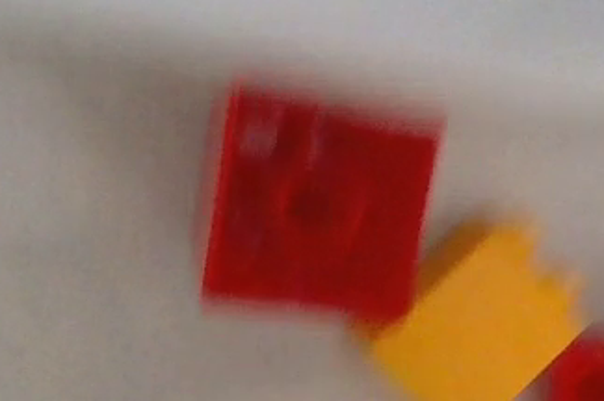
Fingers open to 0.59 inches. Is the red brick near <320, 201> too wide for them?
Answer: Yes
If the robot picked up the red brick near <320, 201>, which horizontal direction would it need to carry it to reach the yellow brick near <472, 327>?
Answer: Right
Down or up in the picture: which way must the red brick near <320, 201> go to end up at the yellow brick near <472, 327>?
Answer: Down
